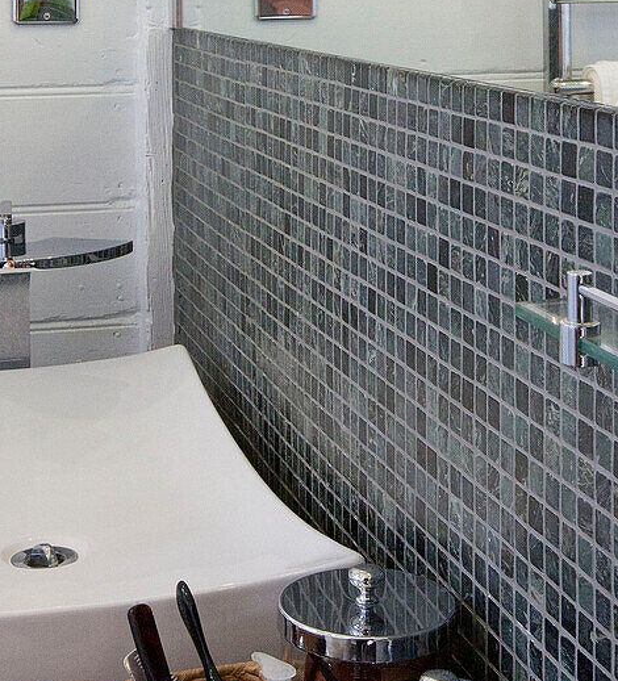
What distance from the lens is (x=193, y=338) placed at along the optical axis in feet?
6.11

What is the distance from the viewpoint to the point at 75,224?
6.44ft

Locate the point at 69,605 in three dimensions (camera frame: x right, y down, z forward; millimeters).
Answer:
(-172, 189, 1028)

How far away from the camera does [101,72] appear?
193cm

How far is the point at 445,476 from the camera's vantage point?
98cm

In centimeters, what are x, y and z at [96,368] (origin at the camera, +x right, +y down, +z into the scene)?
(-25, 3, 166)

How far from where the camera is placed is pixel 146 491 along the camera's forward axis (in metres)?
1.40

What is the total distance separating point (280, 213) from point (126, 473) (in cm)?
31

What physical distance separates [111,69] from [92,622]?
1.08 m

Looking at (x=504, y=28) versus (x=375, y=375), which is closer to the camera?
(x=504, y=28)

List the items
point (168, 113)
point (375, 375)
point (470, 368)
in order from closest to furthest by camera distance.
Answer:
point (470, 368) → point (375, 375) → point (168, 113)

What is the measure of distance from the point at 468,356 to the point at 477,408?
34mm

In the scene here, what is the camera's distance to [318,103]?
3.99 ft

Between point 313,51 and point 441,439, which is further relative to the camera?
point 313,51

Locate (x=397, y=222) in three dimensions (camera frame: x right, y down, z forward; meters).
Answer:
(0.07, -0.09, 1.04)

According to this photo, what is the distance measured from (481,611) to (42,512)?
575 millimetres

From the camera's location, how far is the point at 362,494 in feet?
3.81

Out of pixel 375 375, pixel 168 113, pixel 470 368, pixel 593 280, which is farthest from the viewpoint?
pixel 168 113

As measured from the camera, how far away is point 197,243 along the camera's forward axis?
1.81 metres

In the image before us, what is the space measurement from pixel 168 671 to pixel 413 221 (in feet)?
1.15

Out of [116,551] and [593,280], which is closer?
[593,280]

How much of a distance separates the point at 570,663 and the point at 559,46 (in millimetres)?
337

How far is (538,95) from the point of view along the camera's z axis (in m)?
0.79
